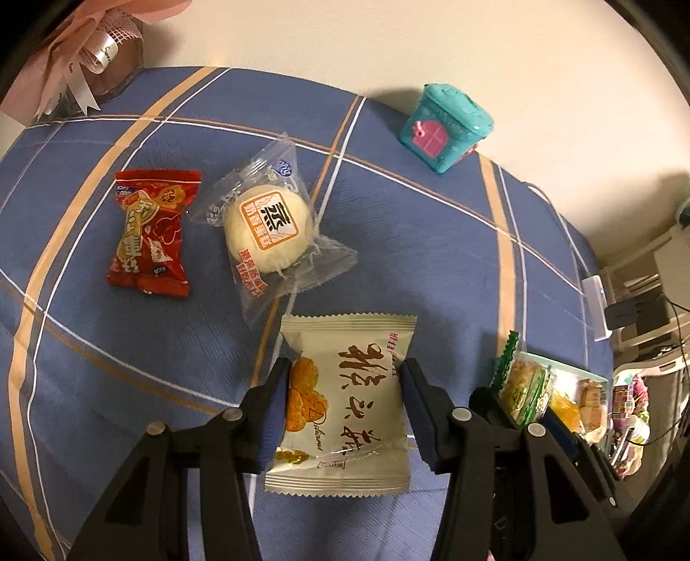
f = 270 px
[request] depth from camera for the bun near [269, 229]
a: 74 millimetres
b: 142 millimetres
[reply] b
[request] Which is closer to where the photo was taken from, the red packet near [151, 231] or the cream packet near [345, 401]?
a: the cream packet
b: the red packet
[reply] a
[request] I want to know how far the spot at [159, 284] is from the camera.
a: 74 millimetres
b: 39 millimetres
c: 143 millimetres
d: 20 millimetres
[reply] c
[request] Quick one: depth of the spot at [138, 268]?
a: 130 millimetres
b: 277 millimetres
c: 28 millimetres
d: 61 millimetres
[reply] a
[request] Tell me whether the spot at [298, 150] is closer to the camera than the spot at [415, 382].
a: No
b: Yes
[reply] a
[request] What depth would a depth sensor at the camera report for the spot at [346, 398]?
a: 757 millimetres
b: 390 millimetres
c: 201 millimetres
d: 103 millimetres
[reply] d
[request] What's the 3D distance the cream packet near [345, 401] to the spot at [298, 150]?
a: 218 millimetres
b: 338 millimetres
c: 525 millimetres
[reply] a
